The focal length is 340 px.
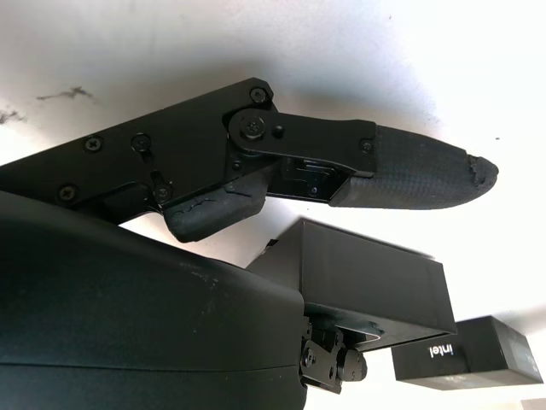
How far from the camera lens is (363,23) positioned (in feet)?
0.312
